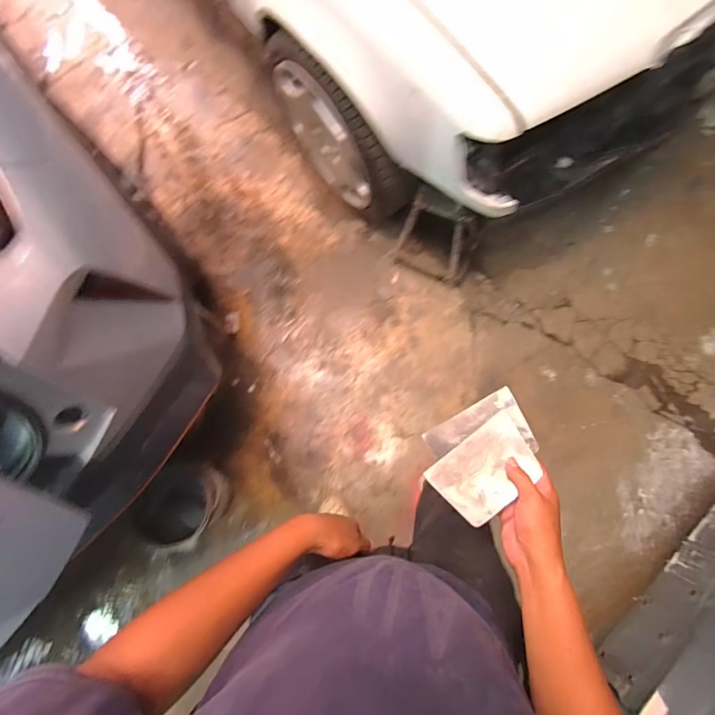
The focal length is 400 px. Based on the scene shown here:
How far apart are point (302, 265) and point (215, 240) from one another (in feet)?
1.167

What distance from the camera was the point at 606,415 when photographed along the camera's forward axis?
1.413 meters

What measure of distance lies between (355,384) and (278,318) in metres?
0.399

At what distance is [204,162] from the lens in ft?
5.733

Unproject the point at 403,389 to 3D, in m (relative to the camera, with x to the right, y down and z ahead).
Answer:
(0.180, 0.114, 1.482)

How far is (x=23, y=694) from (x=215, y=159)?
1.832m

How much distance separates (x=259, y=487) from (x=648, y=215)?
5.936 ft

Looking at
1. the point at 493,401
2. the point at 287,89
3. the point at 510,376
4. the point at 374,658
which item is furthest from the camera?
the point at 510,376

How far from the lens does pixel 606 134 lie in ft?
3.354

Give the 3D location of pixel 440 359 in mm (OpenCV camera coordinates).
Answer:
(323, 6, 1509)

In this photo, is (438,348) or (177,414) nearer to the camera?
(177,414)

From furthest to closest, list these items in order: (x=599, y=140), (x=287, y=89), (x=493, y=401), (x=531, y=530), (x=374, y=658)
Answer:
(x=287, y=89) > (x=599, y=140) > (x=493, y=401) > (x=531, y=530) > (x=374, y=658)

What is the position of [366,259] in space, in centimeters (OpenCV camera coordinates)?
(4.3, -38.4, 155.4)

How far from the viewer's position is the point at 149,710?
38.5cm

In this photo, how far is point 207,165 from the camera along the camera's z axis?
1.745 metres

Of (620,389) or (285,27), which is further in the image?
(620,389)

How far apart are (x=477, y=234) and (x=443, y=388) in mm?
612

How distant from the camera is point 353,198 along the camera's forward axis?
157.6 cm

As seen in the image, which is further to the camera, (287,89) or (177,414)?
(287,89)

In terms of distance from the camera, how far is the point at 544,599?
0.432m

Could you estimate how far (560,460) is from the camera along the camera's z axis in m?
1.451

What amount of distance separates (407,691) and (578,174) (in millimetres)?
1295

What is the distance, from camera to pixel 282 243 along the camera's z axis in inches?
64.23
